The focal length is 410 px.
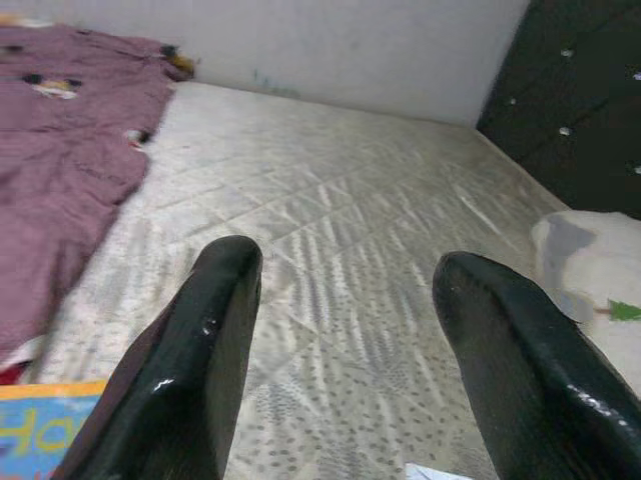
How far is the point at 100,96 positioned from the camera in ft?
3.32

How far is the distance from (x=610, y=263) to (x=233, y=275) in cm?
72.3

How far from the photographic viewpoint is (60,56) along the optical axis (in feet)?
3.61

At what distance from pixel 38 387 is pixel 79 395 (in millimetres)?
41

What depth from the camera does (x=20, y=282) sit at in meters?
0.50

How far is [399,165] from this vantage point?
113.1 centimetres

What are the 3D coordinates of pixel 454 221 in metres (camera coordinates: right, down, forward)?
(0.301, -0.050, 0.936)

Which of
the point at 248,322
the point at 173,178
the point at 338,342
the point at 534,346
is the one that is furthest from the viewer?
the point at 173,178

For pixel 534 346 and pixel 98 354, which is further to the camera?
pixel 98 354

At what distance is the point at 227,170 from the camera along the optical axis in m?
0.90

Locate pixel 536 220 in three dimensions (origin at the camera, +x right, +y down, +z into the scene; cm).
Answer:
(54.6, -5.8, 103.8)

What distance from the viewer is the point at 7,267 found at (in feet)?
1.70

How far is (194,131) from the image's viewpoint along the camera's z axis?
101.7 cm

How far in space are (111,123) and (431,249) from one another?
0.75 m

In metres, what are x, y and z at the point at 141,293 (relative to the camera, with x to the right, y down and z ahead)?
(-0.254, 0.071, 0.567)

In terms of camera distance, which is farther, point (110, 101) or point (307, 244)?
point (110, 101)

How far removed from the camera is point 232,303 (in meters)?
0.07

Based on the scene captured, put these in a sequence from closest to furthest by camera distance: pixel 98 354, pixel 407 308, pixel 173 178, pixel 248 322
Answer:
pixel 248 322 < pixel 98 354 < pixel 407 308 < pixel 173 178

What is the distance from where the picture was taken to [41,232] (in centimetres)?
57.9

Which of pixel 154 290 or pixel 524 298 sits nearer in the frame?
pixel 524 298

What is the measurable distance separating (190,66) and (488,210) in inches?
39.96

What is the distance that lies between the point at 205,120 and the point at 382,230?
0.59 meters

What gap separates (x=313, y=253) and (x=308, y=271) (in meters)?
0.05
